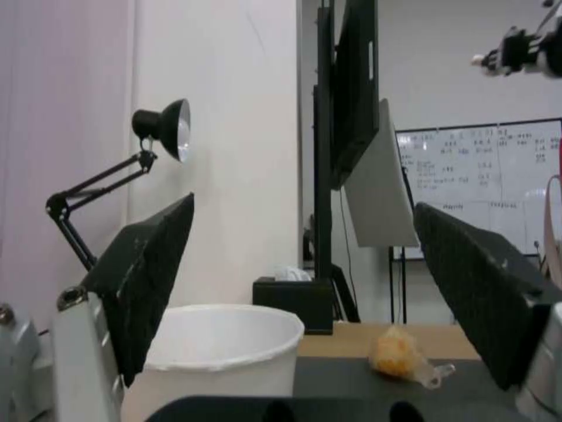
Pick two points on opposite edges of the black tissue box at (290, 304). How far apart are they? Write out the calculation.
Actual size ≈ 19.4 cm
Edges: (253, 303), (332, 307)
Size in pixels = √((332 - 253)² + (307 - 303)²) = 79 px
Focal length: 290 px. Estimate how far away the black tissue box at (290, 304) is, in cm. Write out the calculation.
Depth = focal length × actual size / size in pixels = 290 × 19.4 / 79 = 71.2 cm
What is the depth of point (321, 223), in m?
0.968
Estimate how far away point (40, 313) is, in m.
0.858
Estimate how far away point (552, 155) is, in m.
2.572
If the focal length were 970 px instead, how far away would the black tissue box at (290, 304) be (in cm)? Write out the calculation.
Depth = focal length × actual size / size in pixels = 970 × 19.4 / 79 = 238.2 cm
